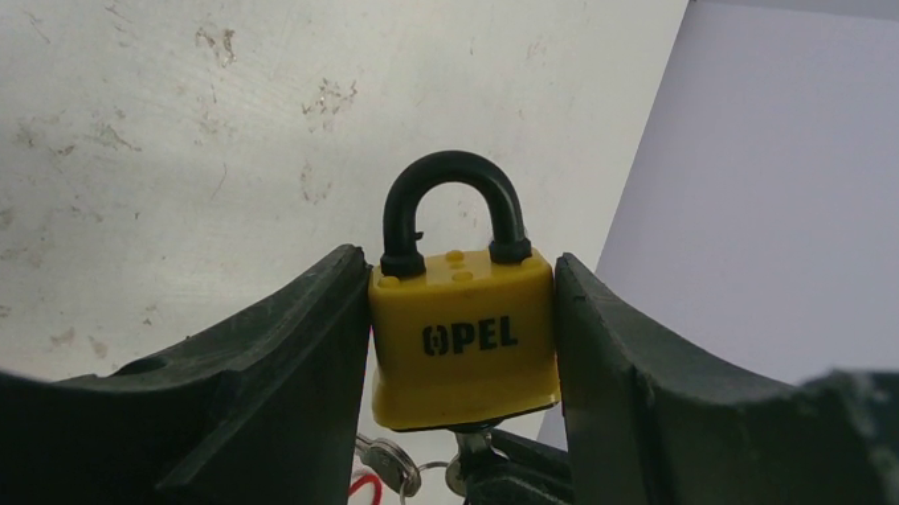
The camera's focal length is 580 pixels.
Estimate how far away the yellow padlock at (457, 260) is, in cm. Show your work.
Actual span ≈ 6.4 cm
Edges: (451, 151), (468, 426)
Span in the image = sqrt((468 - 451)^2 + (426 - 151)^2) = 276 px
Distance = focal length * actual span / span in the image = 580 * 6.4 / 276 = 13.4 cm
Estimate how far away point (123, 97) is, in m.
0.221
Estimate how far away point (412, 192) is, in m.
0.133
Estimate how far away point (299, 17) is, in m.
0.277
